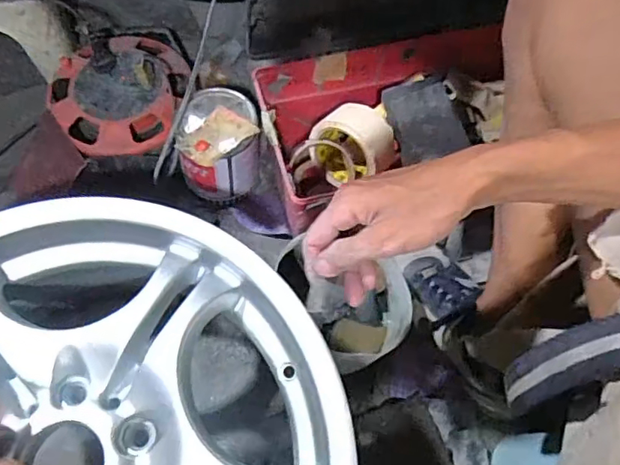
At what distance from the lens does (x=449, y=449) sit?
62.4 cm

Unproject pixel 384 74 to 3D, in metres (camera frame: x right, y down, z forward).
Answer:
(0.101, -0.214, 0.731)

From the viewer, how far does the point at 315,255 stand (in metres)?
0.41

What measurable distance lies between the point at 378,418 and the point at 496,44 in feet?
1.66

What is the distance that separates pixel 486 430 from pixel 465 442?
2.9cm

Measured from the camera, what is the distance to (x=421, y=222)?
1.211 ft

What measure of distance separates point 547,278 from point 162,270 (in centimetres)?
37.2

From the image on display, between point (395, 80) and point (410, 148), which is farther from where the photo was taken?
point (395, 80)

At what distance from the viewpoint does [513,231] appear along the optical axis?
545 mm

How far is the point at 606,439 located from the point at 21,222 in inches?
19.36

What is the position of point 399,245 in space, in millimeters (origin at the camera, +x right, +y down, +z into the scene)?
(62, 9, 372)

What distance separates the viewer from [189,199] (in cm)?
70.3

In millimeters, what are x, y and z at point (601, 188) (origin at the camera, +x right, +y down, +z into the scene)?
(191, -29, 366)

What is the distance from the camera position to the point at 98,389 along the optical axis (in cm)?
44.1

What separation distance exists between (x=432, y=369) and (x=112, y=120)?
20.27 inches

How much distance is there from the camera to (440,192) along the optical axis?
1.198ft

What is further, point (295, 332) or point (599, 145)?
point (295, 332)

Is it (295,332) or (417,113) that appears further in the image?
(417,113)

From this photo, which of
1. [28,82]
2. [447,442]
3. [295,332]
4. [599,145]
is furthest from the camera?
[28,82]

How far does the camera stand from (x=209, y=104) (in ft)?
2.12

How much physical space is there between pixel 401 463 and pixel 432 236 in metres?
0.35

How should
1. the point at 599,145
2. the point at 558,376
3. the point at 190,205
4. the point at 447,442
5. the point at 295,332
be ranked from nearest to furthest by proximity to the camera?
the point at 599,145, the point at 558,376, the point at 295,332, the point at 447,442, the point at 190,205

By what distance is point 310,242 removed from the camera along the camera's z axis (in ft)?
1.36
